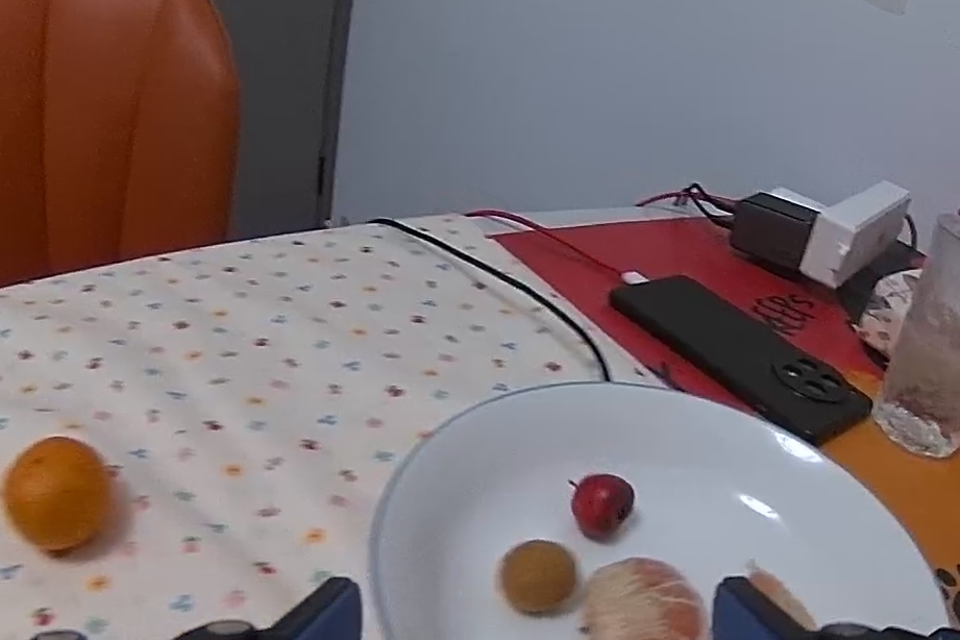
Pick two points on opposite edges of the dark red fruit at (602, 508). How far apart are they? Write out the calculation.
True size ~ 2.6 cm
Opposite edges: (602, 473), (602, 539)
Size in pixels = 539 - 473 = 66 px
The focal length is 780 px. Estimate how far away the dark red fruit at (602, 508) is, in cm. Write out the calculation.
Depth = focal length * true size / size in pixels = 780 * 2.6 / 66 = 30.7 cm
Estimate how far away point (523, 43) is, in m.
1.226
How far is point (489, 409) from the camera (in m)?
0.308
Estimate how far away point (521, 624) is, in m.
0.266
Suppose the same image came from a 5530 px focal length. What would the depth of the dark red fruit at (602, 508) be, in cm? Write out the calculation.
Depth = focal length * true size / size in pixels = 5530 * 2.6 / 66 = 217.8 cm
